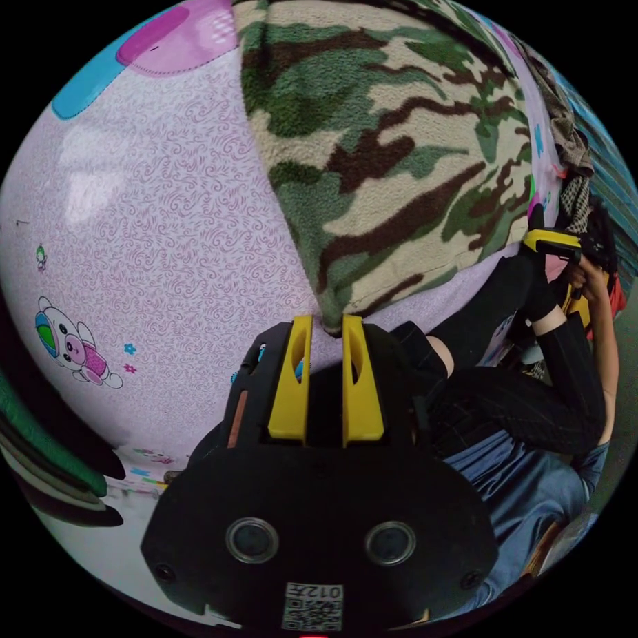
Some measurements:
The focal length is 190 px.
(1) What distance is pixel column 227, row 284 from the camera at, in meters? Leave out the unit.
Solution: 0.146
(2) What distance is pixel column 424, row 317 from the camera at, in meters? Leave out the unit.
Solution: 0.268
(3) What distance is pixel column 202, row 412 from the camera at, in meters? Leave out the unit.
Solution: 0.234
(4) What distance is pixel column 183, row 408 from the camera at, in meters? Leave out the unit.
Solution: 0.218
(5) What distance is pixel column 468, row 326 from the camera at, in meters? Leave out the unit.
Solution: 0.269
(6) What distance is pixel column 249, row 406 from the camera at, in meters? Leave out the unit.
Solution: 0.070
